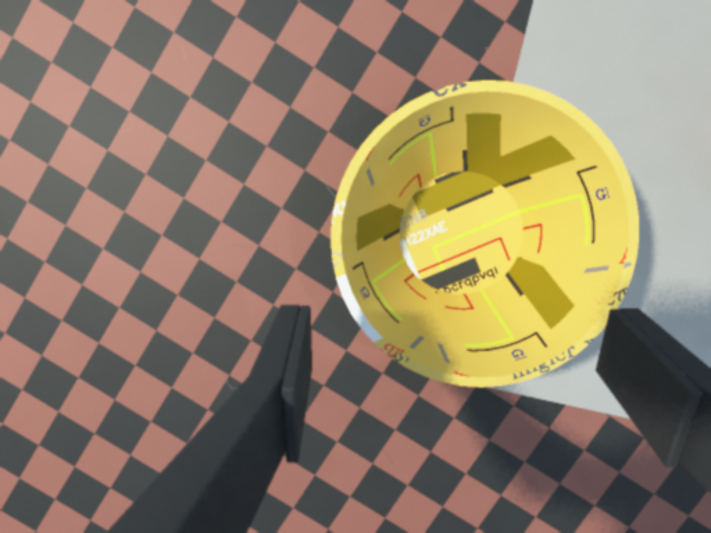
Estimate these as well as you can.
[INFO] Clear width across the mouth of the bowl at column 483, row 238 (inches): 3
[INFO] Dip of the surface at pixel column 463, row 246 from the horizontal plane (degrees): 0
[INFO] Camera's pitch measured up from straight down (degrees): 6
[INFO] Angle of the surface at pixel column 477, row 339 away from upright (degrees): 29
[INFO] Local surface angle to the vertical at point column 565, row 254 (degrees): 29
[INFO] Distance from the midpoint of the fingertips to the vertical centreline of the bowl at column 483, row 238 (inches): 1
